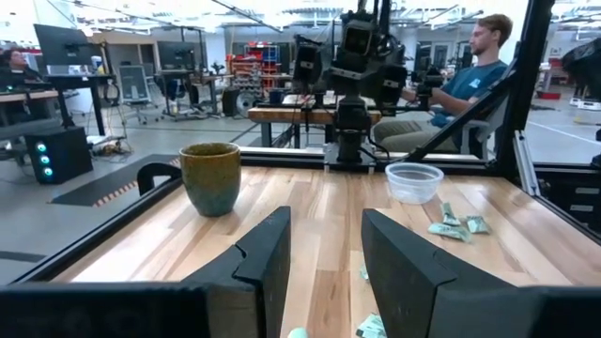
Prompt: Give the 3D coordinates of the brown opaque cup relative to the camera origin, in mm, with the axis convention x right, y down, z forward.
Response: (-148, -18, 485)

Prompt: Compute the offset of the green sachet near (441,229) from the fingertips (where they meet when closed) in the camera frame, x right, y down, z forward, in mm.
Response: (212, 74, 375)

